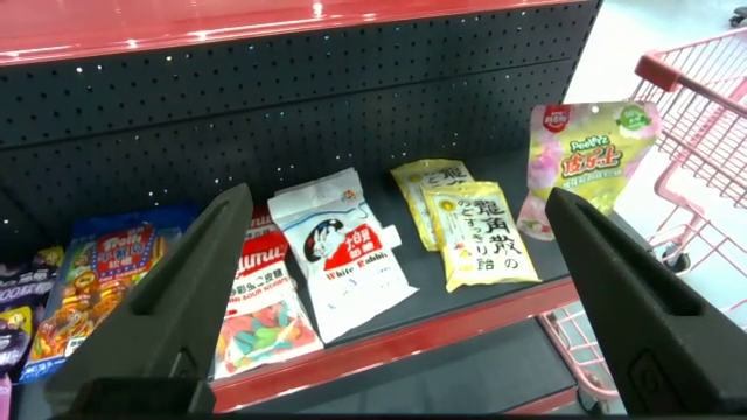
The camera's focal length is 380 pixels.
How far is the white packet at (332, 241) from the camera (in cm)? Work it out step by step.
Actual span ≈ 21.5 cm
Edge pixels: (305, 186), (371, 318)
Span in the image = √((371 - 305)² + (318 - 186)²) = 148 px
Depth = focal length × actual span / span in the image = 380 × 21.5 / 148 = 55.2 cm
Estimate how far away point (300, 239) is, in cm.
52.5
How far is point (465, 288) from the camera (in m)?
0.527
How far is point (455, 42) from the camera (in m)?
0.564
